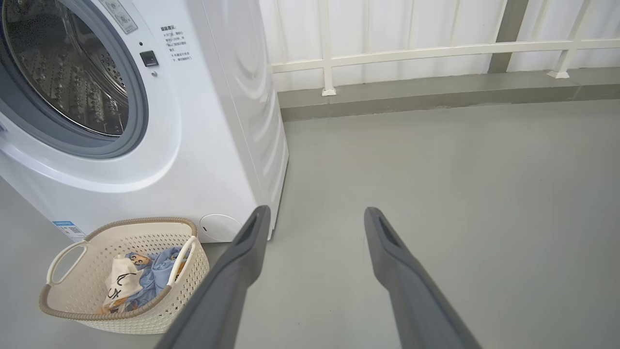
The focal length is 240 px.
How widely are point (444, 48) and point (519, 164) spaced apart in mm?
610

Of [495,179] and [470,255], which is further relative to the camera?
[495,179]

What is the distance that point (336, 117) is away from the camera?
1148 millimetres

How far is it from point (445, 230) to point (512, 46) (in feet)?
3.033

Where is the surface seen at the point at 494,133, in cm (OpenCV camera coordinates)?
(67.7, -14.2, 86.6)

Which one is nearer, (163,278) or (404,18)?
(163,278)

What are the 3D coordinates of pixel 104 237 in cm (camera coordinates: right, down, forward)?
(-47.3, 15.0, 54.2)

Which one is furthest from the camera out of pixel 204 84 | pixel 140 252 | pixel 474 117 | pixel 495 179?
pixel 474 117

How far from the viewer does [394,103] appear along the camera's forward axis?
1092 mm

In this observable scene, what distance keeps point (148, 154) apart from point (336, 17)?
38.03 inches

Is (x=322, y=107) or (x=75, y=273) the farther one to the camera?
(x=322, y=107)

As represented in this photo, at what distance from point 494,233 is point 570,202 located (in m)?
0.241

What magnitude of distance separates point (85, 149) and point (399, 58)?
45.72 inches

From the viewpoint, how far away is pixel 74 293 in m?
0.468

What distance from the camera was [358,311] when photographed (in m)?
0.456

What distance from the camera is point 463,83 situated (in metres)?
1.107

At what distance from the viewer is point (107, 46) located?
34.4 cm

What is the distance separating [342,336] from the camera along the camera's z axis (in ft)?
1.394

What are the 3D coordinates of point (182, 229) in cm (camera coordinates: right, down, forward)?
(-28.8, 13.0, 54.4)

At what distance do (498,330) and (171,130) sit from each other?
0.667m

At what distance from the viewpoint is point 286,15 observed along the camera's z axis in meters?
1.038

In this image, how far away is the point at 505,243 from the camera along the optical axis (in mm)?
521

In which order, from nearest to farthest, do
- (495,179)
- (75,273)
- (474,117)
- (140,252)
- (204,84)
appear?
(204,84), (75,273), (140,252), (495,179), (474,117)
